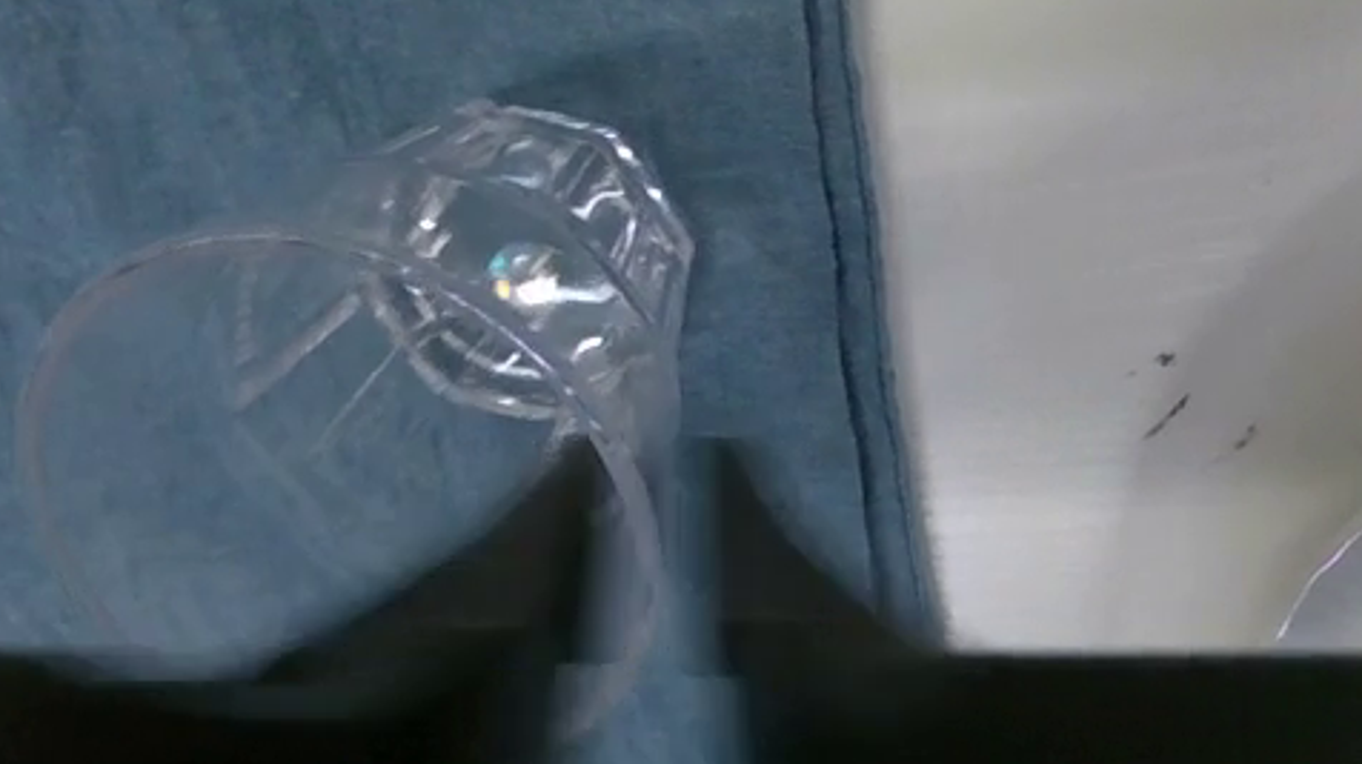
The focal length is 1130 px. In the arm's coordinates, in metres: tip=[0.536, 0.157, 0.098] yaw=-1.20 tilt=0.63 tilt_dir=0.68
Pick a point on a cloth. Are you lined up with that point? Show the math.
Cloth: pixel (4, 98)
Where the gripper would land if it went straight down: (745, 321)
Offset right in the image ≈ -0.152 m
Offset up in the image ≈ 0.040 m
Image right, in the arm's axes = (cos(yaw), sin(yaw)) = (cos(-1.20), sin(-1.20)) = (0.362, -0.932)
Image up, in the arm's axes = (-sin(yaw), cos(yaw)) = (0.932, 0.362)
Move = offset right · image right + offset up · image up = -0.152 · (0.362, -0.932) + 0.040 · (0.932, 0.362) = (-0.018, 0.156) m
New position = tip + move = (0.536, 0.157) + (-0.018, 0.156) = (0.518, 0.313) m
Distance to move = √((-0.018)² + 0.156²) = 0.157 m
Lined up (within 0.02 m)? 0.157 ≥ 0.02, so no
